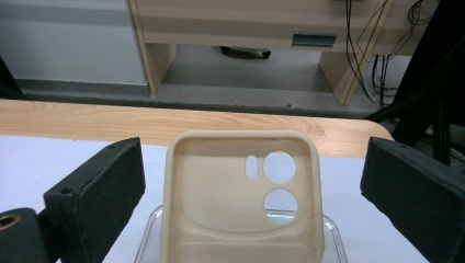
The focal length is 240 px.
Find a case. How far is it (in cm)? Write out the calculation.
Pixel: (244, 202)
Opposite edges: (165, 196), (320, 196)
Span in pixels = 320 - 165 = 155 px
Physical span ≈ 8.2 cm
Distance from the camera = focal length * physical span / span in pixels = 240 * 8.2 / 155 = 12.7 cm
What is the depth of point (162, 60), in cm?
157.4
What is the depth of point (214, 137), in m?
0.132
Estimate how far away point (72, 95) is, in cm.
143.3
